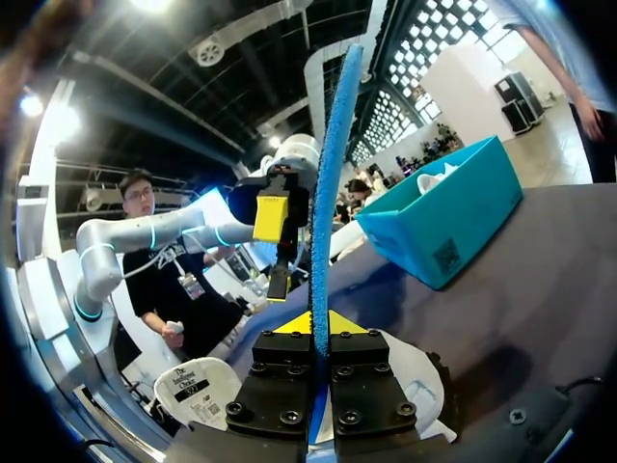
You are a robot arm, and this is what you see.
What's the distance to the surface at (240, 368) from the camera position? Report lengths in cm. 42.5 cm
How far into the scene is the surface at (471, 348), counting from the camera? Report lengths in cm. 14.4 cm
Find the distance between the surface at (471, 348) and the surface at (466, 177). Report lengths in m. 0.249 m
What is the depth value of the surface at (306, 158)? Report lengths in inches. 12.5 in
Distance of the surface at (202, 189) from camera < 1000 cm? Yes
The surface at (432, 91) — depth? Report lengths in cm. 422.6 cm
